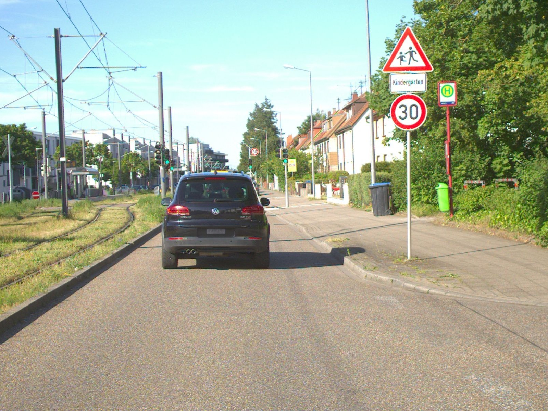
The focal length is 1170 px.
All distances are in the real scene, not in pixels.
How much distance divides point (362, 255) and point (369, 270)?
3223 mm

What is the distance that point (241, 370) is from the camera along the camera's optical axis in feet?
31.2

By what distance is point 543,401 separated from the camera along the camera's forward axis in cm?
813

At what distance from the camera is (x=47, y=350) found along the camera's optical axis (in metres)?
10.6

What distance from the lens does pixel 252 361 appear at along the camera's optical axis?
396 inches

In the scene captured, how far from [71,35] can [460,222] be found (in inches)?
801

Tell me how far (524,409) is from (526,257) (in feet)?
36.4

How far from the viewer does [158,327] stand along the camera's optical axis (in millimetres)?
12263

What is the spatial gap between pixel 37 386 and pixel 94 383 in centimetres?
44

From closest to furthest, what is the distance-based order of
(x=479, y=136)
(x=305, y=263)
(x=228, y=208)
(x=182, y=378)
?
(x=182, y=378) → (x=228, y=208) → (x=305, y=263) → (x=479, y=136)

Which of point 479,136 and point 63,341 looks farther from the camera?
point 479,136

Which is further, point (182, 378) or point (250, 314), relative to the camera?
point (250, 314)

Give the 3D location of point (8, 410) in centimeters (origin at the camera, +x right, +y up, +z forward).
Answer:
(-178, -137, 789)

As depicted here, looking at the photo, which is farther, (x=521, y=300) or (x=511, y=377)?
(x=521, y=300)

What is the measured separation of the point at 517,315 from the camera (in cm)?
1295

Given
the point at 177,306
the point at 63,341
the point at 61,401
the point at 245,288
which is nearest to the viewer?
the point at 61,401

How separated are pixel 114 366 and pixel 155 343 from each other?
129cm

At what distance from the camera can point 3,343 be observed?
11.1 metres

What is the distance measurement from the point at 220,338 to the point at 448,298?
14.8 ft

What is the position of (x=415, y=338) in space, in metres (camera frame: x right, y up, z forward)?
(1.36, -1.27, 11.25)

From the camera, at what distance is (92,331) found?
12.0 metres

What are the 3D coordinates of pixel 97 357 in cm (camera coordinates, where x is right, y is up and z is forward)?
(-154, -131, 1020)

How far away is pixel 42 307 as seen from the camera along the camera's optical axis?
44.7 feet
